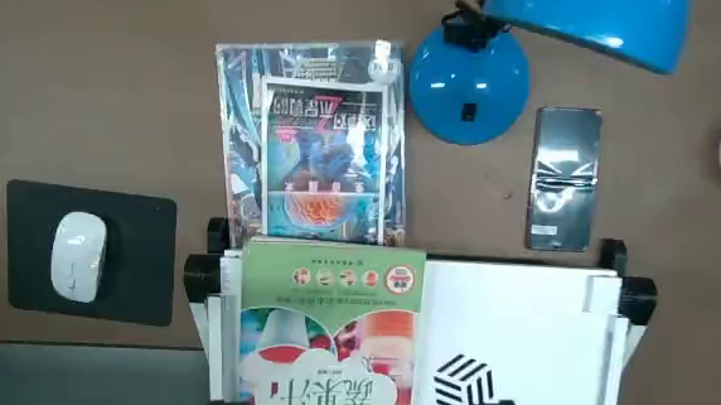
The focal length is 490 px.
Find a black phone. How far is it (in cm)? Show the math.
Location: (567, 178)
Endpoints: (557, 251), (569, 107)
Span in the image = √((569 - 557)² + (251 - 107)²) = 144 px
Real span ≈ 16.8 cm
Depth = focal length × real span / span in the image = 490 × 16.8 / 144 = 57.2 cm
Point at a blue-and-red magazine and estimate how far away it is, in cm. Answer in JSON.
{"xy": [317, 143], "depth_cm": 55.0}
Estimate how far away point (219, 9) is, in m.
0.55
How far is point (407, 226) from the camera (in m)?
0.59
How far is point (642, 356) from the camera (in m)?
0.62
